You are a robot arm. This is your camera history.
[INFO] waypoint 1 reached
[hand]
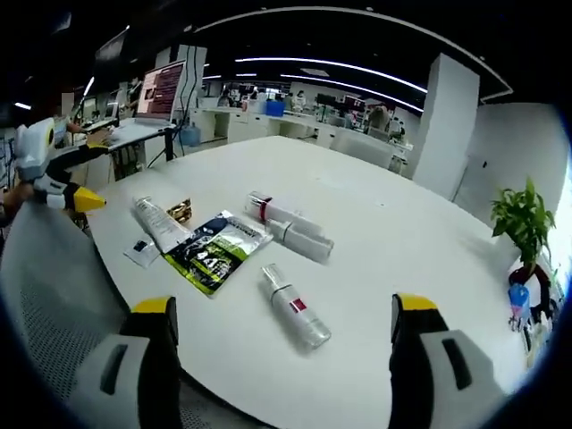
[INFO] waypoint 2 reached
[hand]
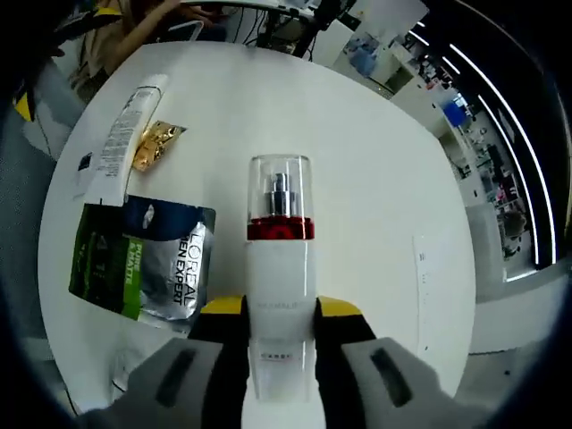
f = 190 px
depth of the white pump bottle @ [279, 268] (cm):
9.2
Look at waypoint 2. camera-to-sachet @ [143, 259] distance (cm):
12.8
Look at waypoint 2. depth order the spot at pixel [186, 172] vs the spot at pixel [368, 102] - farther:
spot at pixel [368, 102]
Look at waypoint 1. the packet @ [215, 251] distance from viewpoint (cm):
27.3
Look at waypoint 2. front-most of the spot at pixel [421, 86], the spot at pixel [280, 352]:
spot at pixel [280, 352]
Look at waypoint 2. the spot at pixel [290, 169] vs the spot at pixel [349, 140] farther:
spot at pixel [349, 140]
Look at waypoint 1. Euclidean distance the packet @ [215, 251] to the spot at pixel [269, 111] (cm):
284.1
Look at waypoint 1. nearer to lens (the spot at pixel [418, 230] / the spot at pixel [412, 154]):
spot at pixel [418, 230]
